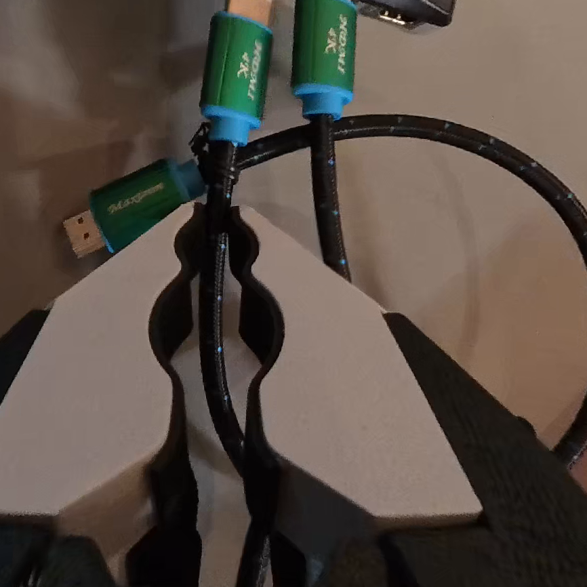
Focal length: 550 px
Guess how far the point at (x=352, y=125) is from the lens. -> 16.1 cm
How far away does the point at (x=303, y=409) sit from the point where this was shot? -> 8.0 cm
If you measured straight from the point at (x=173, y=543) to the point at (x=412, y=251) with a ruler, what would you get? -> 13.0 cm
Checking: how far is the point at (x=17, y=204) from my camera right now? -> 14.7 cm
Could you estimate how far the point at (x=305, y=576) is from the camera? -> 18.1 cm
Tell me the distance from the viewpoint to the point at (x=173, y=543). -> 16.4 cm
